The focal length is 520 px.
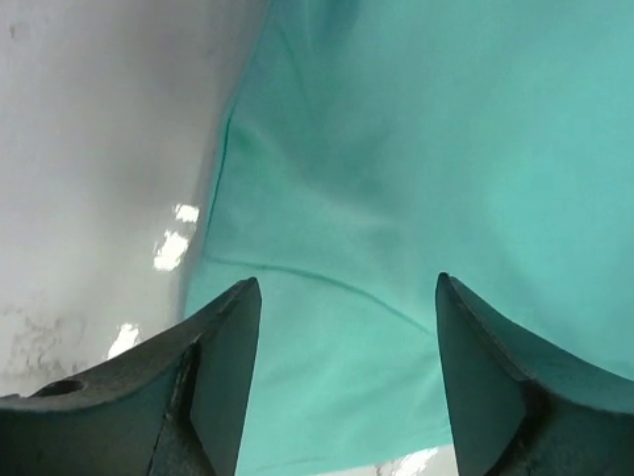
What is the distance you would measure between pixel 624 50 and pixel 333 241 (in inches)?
5.26

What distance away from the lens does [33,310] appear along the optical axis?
16.7 cm

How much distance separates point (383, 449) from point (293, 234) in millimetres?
156

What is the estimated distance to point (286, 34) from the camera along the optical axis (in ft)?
0.478

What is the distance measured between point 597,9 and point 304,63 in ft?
0.361

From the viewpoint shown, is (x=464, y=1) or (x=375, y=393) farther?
(x=375, y=393)

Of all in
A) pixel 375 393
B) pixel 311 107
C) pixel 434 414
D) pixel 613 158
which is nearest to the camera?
pixel 311 107

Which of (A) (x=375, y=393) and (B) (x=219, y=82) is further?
(A) (x=375, y=393)

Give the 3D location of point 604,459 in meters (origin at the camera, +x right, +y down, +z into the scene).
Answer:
(0.029, 0.022, 0.050)

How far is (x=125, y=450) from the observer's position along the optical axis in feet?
0.212

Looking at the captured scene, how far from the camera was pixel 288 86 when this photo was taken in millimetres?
154

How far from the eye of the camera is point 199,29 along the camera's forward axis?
0.138 meters

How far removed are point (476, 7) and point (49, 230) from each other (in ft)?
0.484

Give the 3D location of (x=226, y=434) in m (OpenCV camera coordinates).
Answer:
(-0.019, 0.042, 0.112)

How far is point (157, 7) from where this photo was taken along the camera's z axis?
0.433 feet

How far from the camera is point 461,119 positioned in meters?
0.180

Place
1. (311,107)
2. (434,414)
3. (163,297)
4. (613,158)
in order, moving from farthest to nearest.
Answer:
(434,414) > (613,158) > (163,297) > (311,107)

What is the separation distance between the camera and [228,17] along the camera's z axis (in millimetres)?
138

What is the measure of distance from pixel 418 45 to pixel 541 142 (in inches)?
2.85

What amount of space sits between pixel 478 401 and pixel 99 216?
0.390 feet

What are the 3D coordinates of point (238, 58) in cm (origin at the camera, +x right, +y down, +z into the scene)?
(-2.2, -5.1, 14.5)

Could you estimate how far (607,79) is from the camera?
0.192m

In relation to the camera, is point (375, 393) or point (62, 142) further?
point (375, 393)
